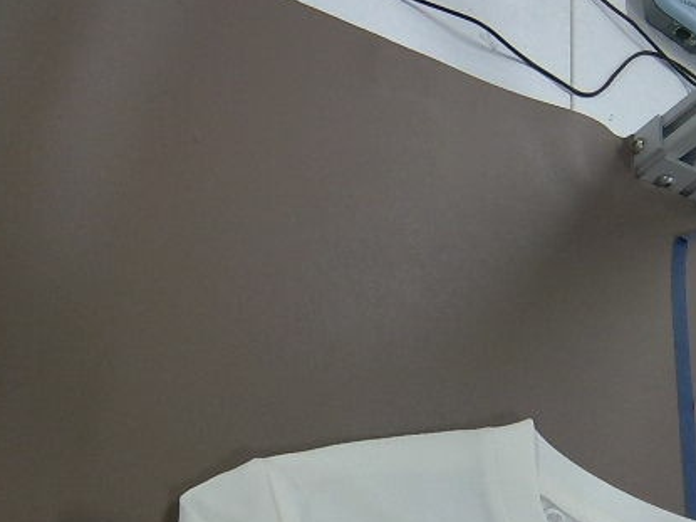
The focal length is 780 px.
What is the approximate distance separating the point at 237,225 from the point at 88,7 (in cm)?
13.3

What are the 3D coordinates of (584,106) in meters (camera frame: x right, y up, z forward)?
(0.193, 0.127, 0.670)

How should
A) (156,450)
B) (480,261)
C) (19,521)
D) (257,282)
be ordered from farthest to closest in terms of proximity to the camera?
1. (480,261)
2. (257,282)
3. (156,450)
4. (19,521)

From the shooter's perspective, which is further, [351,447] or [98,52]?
[98,52]

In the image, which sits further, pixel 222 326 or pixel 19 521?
pixel 222 326

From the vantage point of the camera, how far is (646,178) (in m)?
0.47

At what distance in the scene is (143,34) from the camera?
38.1 centimetres

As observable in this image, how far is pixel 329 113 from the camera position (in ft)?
1.33

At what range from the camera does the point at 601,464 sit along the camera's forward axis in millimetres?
374

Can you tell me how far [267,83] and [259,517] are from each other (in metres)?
0.22

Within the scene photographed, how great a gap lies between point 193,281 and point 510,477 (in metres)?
0.16

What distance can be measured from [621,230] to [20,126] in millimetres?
322

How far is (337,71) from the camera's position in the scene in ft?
1.39

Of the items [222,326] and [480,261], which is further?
[480,261]

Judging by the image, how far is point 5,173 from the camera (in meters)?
0.32

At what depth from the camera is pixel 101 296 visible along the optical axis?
0.31 m

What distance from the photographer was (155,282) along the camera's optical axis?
1.058 feet

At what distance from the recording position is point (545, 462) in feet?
1.18

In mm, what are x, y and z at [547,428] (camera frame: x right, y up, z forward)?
(93, -78, 371)

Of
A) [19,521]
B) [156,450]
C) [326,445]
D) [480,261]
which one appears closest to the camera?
[19,521]

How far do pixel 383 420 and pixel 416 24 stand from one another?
15.47 inches

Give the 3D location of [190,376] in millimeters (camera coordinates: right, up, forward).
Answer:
(-64, -47, 310)

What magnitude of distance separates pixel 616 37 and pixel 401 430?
0.53 m
